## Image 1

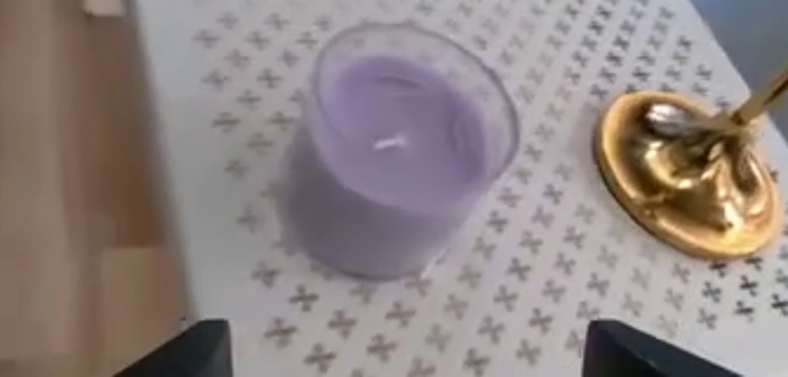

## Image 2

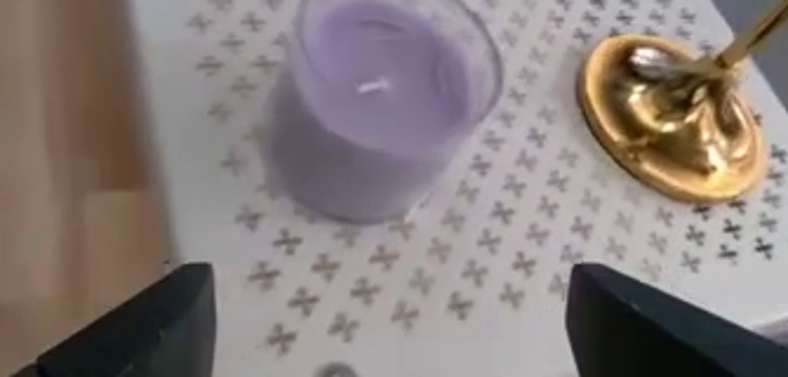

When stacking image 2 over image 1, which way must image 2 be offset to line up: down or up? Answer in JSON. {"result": "down"}
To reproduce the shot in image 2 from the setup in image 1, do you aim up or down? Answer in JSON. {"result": "down"}
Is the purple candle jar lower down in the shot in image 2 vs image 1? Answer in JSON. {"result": "no"}
